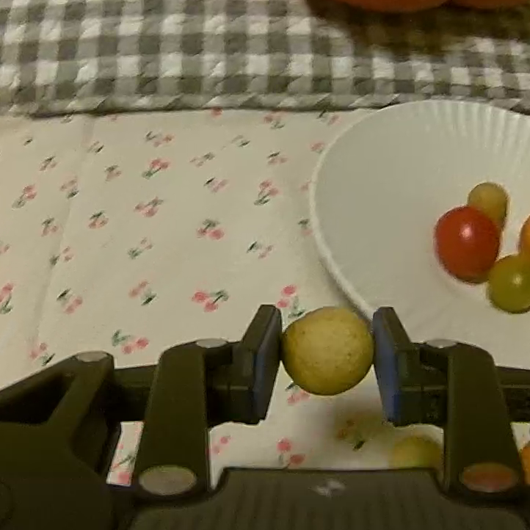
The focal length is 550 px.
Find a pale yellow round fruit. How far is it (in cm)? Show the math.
Position in the image: (328, 351)
Edges: (327, 307), (327, 396)
Span in pixels = 396 - 307 = 89 px
Real span ~ 2.4 cm
Depth = focal length * real span / span in pixels = 550 * 2.4 / 89 = 14.8 cm
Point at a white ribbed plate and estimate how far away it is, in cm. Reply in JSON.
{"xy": [393, 167], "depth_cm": 32.0}
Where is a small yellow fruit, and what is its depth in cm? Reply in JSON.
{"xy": [416, 451], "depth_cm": 20.0}
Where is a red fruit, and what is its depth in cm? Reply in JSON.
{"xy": [466, 240], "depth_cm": 27.8}
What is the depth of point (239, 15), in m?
0.38
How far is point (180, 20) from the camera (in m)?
0.37
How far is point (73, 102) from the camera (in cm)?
35.0
